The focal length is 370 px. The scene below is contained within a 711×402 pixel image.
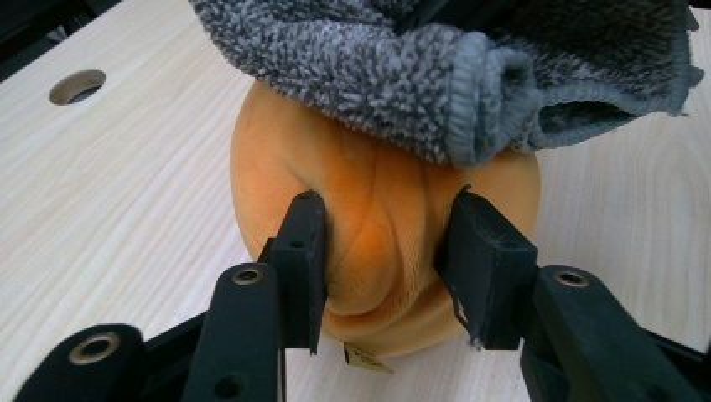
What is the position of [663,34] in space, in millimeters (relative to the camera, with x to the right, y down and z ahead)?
(91, -49, 107)

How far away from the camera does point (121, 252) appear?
0.219m

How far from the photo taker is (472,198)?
0.317 feet

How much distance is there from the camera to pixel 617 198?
0.683 ft

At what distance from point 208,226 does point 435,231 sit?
17.0cm

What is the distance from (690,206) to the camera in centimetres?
20.1

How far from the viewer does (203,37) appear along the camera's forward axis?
356 millimetres

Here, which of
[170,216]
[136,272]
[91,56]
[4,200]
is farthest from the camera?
[91,56]

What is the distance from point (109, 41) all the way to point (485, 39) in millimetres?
427

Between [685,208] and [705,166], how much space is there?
0.038 meters

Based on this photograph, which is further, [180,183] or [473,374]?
[180,183]

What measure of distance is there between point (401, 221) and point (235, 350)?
2.03 inches

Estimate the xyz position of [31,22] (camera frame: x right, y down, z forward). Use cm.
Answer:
(-86.2, -47.5, 96.3)

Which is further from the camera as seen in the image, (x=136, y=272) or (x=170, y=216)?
(x=170, y=216)

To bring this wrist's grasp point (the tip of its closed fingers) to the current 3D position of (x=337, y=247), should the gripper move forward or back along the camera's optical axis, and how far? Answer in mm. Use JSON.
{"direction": "back", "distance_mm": 24}

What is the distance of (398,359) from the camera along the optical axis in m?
0.170

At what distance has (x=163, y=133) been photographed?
278 mm

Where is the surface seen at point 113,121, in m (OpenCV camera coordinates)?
(-0.197, -0.065, 0.294)

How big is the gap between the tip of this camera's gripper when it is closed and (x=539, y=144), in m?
0.058

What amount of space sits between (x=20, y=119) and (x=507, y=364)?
1.338ft

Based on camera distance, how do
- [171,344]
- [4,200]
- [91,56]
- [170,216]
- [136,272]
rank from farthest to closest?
[91,56]
[4,200]
[170,216]
[136,272]
[171,344]

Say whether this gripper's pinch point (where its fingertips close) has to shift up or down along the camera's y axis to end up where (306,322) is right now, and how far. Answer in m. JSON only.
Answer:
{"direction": "down", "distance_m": 0.018}

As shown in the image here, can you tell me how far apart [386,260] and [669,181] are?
0.707 feet

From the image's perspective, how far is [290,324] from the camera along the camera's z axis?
0.251ft

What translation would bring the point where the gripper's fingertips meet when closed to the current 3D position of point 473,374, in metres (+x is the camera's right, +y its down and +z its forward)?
(0.044, 0.071, 0.050)

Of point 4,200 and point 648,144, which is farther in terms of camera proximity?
point 4,200

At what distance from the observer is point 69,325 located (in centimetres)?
19.5
